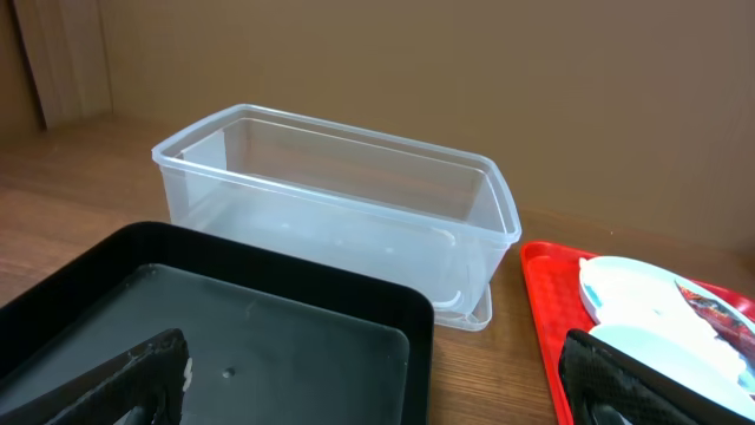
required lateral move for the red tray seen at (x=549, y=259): Right.
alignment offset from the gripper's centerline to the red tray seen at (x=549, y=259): Right 8.3 in, then down 7.3 in.
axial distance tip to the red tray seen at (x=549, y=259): 13.0 in.
